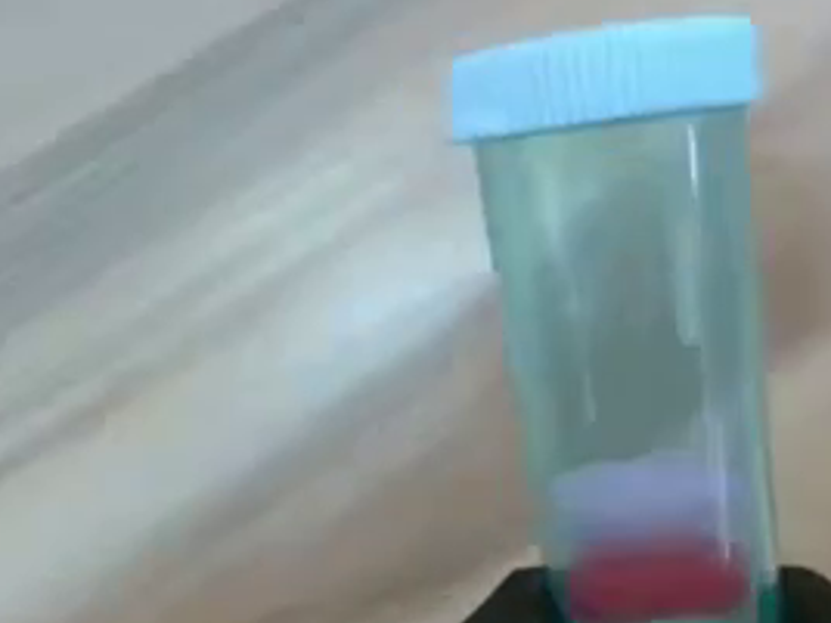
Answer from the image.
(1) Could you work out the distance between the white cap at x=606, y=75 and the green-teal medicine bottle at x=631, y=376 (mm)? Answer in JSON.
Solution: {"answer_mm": 25}
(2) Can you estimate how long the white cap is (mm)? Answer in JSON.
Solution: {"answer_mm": 26}
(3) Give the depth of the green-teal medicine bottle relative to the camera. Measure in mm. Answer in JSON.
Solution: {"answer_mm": 88}
